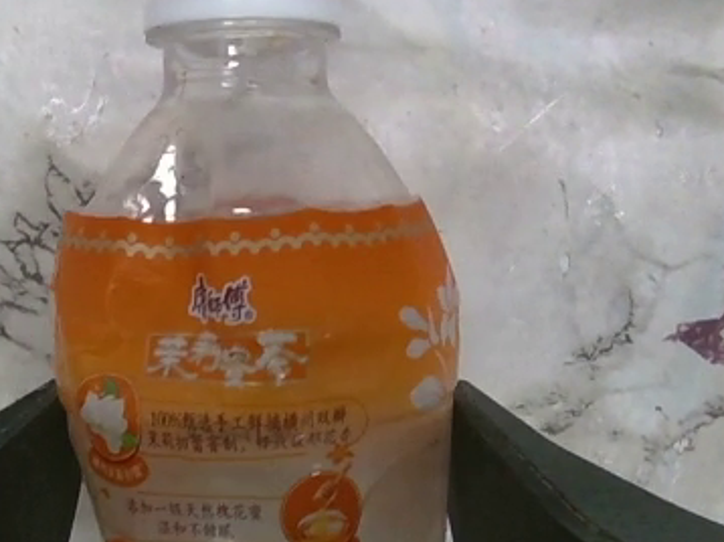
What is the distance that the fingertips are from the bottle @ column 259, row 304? about 0.050 metres
